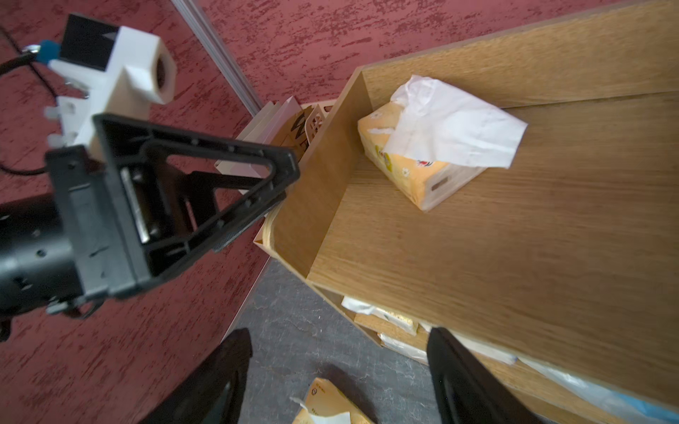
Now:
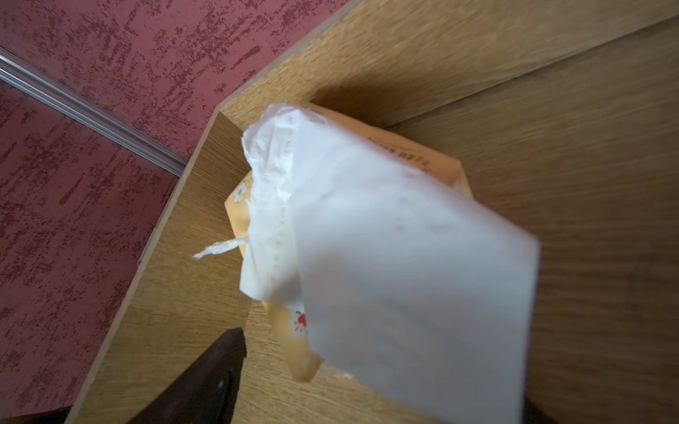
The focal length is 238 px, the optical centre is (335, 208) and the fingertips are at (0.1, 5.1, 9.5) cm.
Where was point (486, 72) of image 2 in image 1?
[521, 97]
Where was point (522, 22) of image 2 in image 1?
[545, 77]
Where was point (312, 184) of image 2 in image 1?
[445, 108]
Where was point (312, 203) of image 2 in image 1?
[444, 115]
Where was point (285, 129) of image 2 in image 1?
[428, 86]
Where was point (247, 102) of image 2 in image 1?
[383, 71]
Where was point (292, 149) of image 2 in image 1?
[430, 95]
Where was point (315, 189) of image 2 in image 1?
[447, 109]
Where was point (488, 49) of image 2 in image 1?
[525, 85]
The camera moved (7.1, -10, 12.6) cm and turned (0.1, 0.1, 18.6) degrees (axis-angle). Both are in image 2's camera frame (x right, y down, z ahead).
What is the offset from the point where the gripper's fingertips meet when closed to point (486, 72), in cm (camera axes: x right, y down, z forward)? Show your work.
Same point in image 1: (521, 97)
Lens distortion: small, but non-square pixels can throw off triangulation
Depth ≈ 13.3 cm
Right of the camera ≈ 8.5 cm
Down from the camera ≈ -7.1 cm
From the fingertips = (right, down, depth) − fingertips = (8.5, -7.1, 13.3) − (0.1, 5.1, 9.5) = (8.4, -12.2, 3.8) cm
Between the fingers? no
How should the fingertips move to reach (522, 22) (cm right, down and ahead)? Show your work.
Same point in image 1: (545, 77)
Lens distortion: small, but non-square pixels can throw off triangulation
Depth ≈ 11.2 cm
Right of the camera ≈ 8.8 cm
Down from the camera ≈ -8.2 cm
From the fingertips = (right, down, depth) − fingertips = (8.8, -8.2, 11.2) − (0.1, 5.1, 9.5) = (8.7, -13.3, 1.7) cm
Between the fingers? no
